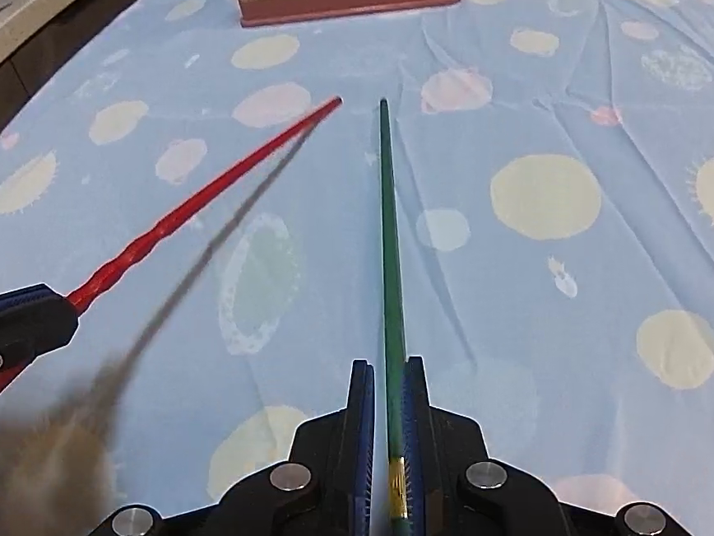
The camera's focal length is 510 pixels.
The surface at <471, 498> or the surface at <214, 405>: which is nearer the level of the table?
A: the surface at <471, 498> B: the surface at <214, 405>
B
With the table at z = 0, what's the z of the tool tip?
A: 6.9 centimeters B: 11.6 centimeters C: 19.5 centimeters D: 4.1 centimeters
D
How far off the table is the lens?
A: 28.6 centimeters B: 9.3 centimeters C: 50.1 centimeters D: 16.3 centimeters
D
